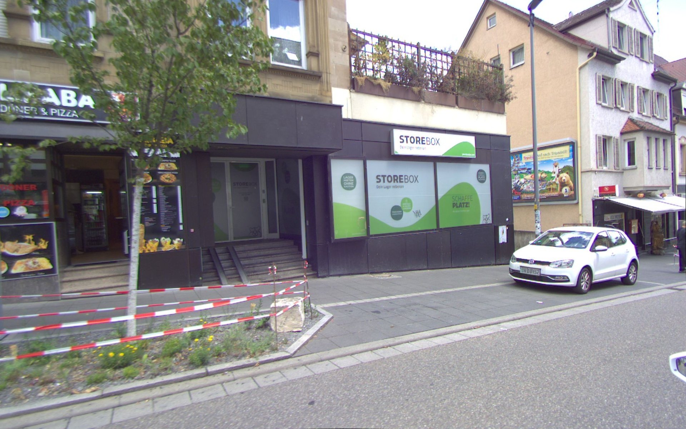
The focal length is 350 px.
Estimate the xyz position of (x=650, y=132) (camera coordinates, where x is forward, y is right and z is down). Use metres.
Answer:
(18.19, 15.78, -4.22)

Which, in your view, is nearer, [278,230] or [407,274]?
[407,274]

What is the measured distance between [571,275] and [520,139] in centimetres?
1353

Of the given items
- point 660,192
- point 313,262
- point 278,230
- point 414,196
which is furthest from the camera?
point 660,192

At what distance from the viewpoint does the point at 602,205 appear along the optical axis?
16.9 metres

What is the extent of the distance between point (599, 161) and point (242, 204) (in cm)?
1740

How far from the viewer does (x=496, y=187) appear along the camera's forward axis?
12778 mm

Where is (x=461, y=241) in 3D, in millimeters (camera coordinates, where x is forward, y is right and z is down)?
(11908, 3913, 803)

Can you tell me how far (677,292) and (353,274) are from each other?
7297 millimetres

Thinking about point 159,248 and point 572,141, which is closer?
point 159,248

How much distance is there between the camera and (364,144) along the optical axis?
32.5ft

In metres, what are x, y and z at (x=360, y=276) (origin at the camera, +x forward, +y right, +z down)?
(8.92, 0.37, 1.46)

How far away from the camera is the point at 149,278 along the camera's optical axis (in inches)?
282

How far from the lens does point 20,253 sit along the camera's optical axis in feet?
20.3

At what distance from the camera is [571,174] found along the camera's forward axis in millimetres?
16987

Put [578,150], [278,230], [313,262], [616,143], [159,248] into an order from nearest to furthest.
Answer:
[159,248] → [313,262] → [278,230] → [578,150] → [616,143]

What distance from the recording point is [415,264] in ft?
35.5

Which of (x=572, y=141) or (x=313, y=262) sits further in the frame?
(x=572, y=141)

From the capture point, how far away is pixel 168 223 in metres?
7.33

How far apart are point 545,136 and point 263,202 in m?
15.1

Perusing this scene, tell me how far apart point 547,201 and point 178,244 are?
17725mm

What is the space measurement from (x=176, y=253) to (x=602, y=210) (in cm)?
1920

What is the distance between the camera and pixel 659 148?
1905cm
